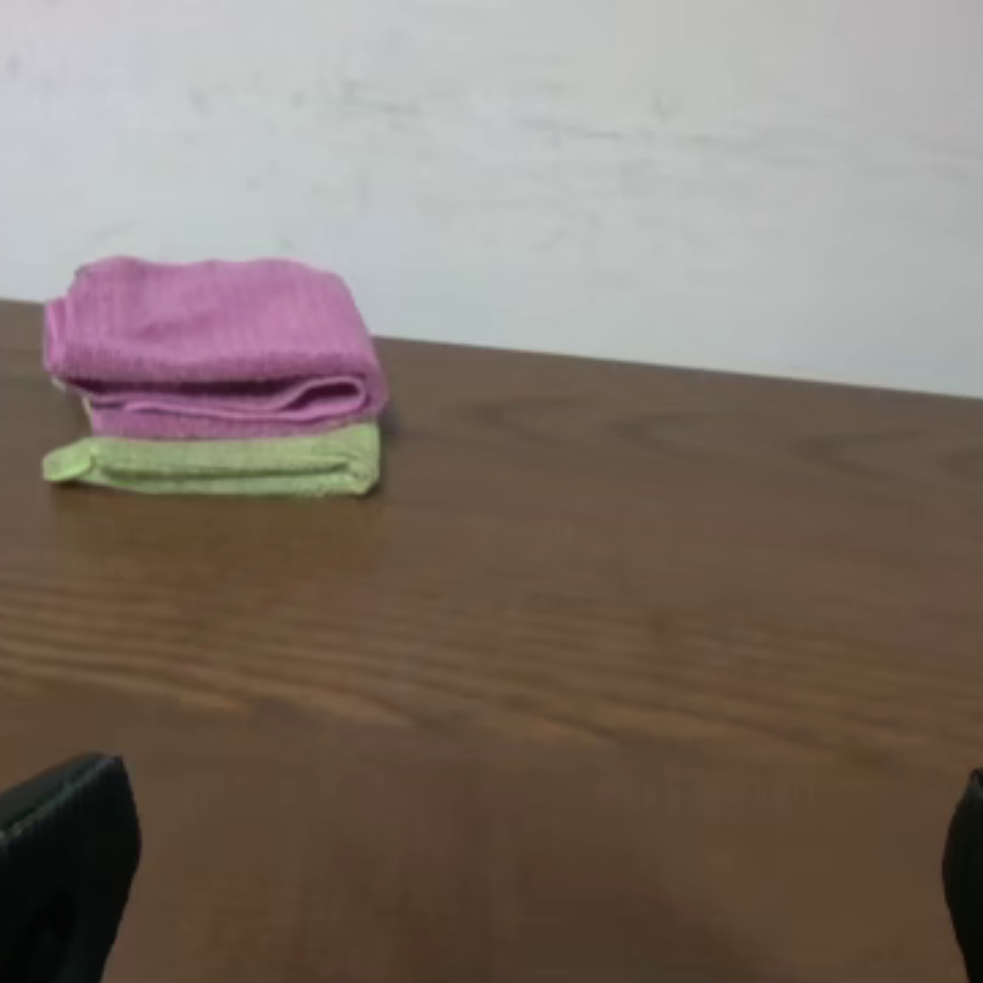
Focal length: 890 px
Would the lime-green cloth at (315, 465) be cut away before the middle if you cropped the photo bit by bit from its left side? yes
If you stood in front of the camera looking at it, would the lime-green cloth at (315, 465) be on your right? yes
